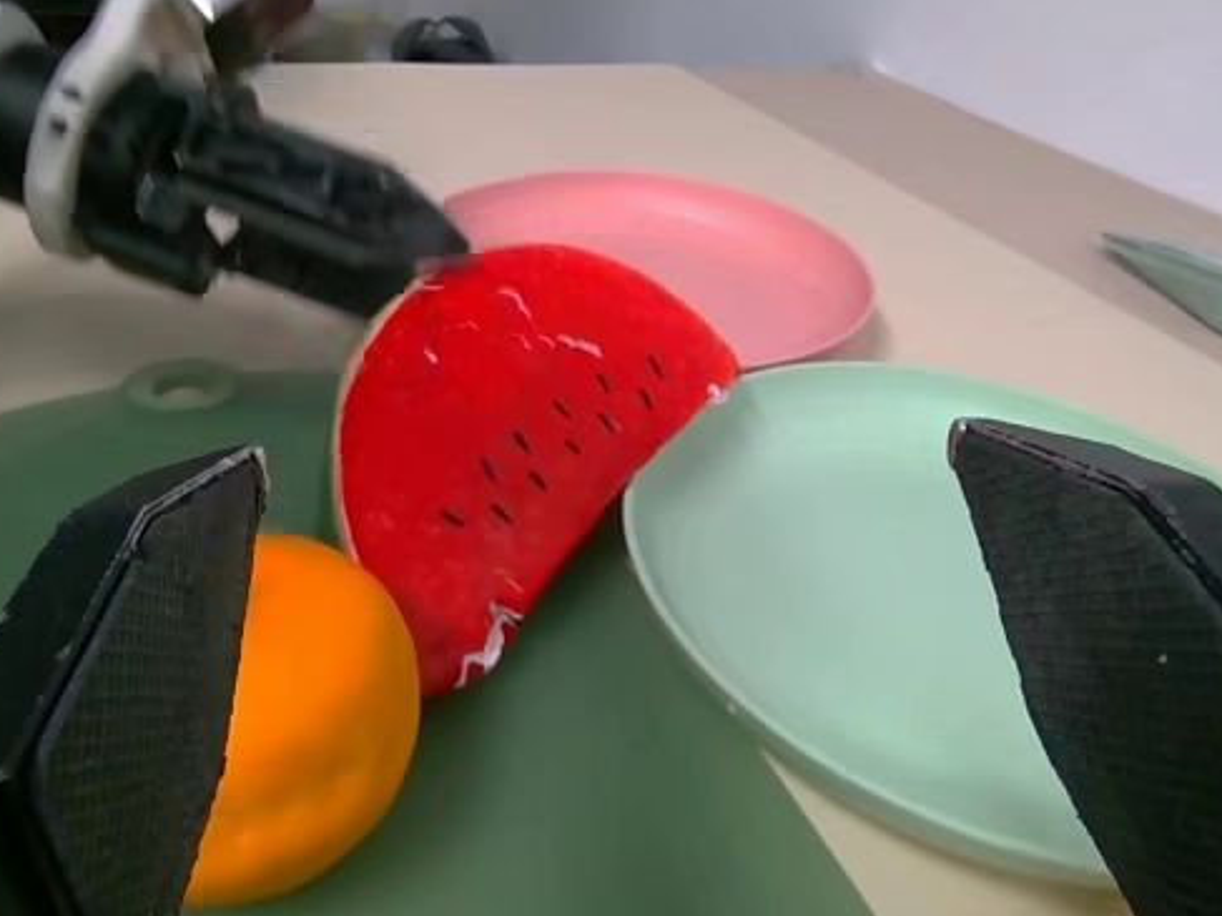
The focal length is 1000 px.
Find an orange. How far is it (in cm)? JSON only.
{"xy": [327, 688], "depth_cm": 16.9}
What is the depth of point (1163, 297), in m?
0.500
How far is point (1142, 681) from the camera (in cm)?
7.3
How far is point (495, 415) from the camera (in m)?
0.255
